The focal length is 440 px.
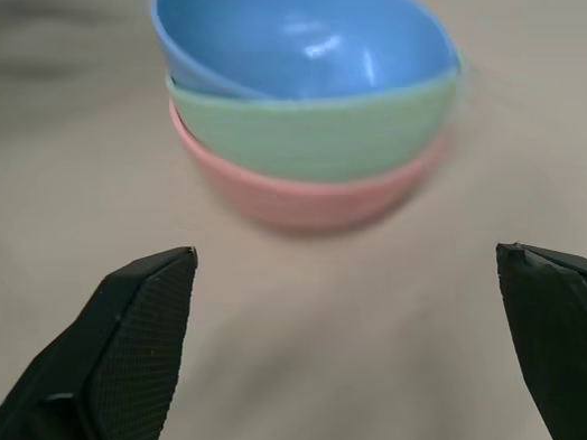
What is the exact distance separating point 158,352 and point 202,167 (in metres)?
0.132

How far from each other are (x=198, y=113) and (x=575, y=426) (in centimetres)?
15.9

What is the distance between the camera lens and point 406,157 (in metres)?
0.197

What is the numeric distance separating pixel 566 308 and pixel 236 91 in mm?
141

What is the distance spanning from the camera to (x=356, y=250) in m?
0.226

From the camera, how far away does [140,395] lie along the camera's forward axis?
0.071 metres

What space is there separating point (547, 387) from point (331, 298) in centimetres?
13.2

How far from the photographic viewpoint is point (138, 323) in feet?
0.233

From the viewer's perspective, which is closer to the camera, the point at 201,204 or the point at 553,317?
the point at 553,317

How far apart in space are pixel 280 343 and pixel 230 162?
0.079m

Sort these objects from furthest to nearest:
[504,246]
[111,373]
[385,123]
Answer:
[385,123], [504,246], [111,373]

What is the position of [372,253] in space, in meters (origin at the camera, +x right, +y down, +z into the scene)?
(0.040, 0.017, 0.225)

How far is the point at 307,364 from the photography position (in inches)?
7.16

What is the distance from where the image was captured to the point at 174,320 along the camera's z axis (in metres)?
0.087

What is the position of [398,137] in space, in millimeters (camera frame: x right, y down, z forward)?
(45, -36, 189)

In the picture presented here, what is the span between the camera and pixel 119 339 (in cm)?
6.5

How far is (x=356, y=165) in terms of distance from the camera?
184 millimetres

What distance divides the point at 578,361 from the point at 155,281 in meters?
0.071

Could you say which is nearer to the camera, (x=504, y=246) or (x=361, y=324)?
(x=504, y=246)

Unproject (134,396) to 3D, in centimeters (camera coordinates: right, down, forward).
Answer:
(-2.4, 2.7, 6.9)

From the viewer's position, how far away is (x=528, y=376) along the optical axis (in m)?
0.085

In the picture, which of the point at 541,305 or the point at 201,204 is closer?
the point at 541,305

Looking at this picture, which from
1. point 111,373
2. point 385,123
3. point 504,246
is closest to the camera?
point 111,373
